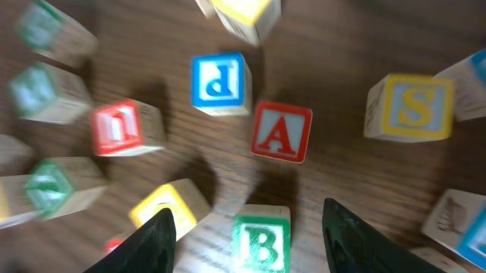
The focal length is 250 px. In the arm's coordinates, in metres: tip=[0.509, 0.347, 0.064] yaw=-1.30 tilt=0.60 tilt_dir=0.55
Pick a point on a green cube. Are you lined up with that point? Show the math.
Green cube: at (260, 242)
Spot straight below the gripper: (254, 209)
Error right in the image ≈ 0.005 m
Error up in the image ≈ -0.017 m
Image right, in the arm's axes = (cos(yaw), sin(yaw)) = (cos(-1.30), sin(-1.30)) = (0.267, -0.964)
Image up, in the arm's axes = (-sin(yaw), cos(yaw)) = (0.964, 0.267)
Move = error right * image right + error up * image up = 0.005 * (0.267, -0.964) + (-0.017) * (0.964, 0.267) = (-0.015, -0.009) m
Target = tip + move = (0.509, 0.347) + (-0.015, -0.009) = (0.494, 0.338) m
Distance to move = sqrt((-0.015)^2 + (-0.009)^2) = 0.017 m
Lined up (within 0.02 m)? 0.017 < 0.02, so yes
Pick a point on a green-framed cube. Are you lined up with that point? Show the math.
Green-framed cube: at (66, 184)
Spot straight below the gripper: (254, 209)
Error right in the image ≈ -0.118 m
Error up in the image ≈ 0.011 m
Image right, in the arm's axes = (cos(yaw), sin(yaw)) = (cos(-1.30), sin(-1.30)) = (0.267, -0.964)
Image up, in the arm's axes = (-sin(yaw), cos(yaw)) = (0.964, 0.267)
Move = error right * image right + error up * image up = -0.118 * (0.267, -0.964) + 0.011 * (0.964, 0.267) = (-0.021, 0.117) m
Target = tip + move = (0.509, 0.347) + (-0.021, 0.117) = (0.488, 0.464) m
Distance to move = sqrt((-0.021)^2 + 0.117^2) = 0.119 m
Lined up (within 0.02 m)? 0.119 >= 0.02, so no
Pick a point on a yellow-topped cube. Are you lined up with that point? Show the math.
Yellow-topped cube: at (178, 196)
Spot straight below the gripper: (254, 209)
Error right in the image ≈ -0.043 m
Error up in the image ≈ 0.006 m
Image right, in the arm's axes = (cos(yaw), sin(yaw)) = (cos(-1.30), sin(-1.30)) = (0.267, -0.964)
Image up, in the arm's axes = (-sin(yaw), cos(yaw)) = (0.964, 0.267)
Move = error right * image right + error up * image up = -0.043 * (0.267, -0.964) + 0.006 * (0.964, 0.267) = (-0.006, 0.043) m
Target = tip + move = (0.509, 0.347) + (-0.006, 0.043) = (0.503, 0.390) m
Distance to move = sqrt((-0.006)^2 + 0.043^2) = 0.043 m
Lined up (within 0.02 m)? 0.043 >= 0.02, so no
